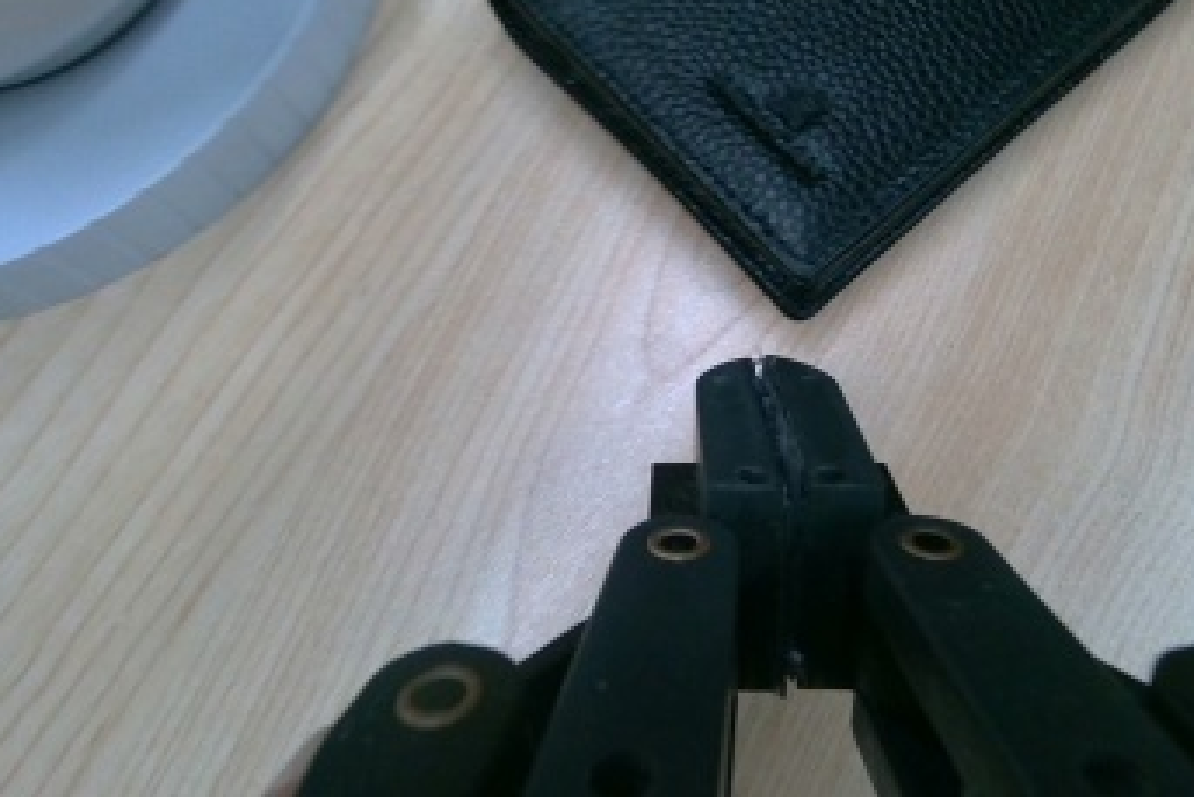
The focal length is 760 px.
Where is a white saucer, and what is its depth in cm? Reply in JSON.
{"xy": [109, 154], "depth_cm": 14.2}
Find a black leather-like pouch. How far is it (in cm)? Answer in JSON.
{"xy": [812, 88], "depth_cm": 13.4}
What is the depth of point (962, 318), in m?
0.138
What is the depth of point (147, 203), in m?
0.140
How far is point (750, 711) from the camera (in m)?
0.120
